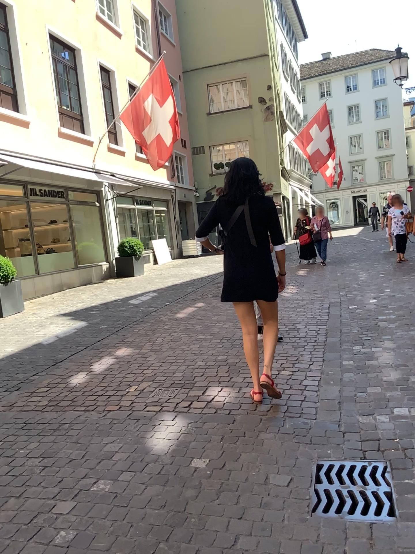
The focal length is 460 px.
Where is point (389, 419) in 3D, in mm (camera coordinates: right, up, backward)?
(1120, -894, -2861)

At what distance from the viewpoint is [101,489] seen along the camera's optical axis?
2348mm

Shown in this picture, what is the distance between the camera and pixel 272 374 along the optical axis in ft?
12.8

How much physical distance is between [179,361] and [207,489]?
2226 millimetres

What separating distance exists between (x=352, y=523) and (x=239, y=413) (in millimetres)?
1247

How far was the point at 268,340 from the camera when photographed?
3.32 metres

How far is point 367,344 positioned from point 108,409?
8.22 feet

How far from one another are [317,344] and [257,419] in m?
1.82

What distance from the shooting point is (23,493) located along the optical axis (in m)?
2.37

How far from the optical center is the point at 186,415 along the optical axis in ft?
10.4

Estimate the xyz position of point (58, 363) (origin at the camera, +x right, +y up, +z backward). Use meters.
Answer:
(-1.58, -0.93, -4.88)

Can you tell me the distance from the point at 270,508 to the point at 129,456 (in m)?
0.92

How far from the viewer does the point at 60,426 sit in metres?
3.18

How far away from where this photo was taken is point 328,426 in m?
2.89

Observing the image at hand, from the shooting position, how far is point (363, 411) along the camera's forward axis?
3037mm

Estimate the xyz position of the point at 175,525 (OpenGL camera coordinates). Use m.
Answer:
(-0.15, -1.09, -2.02)

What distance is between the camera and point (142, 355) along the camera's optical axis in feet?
15.9
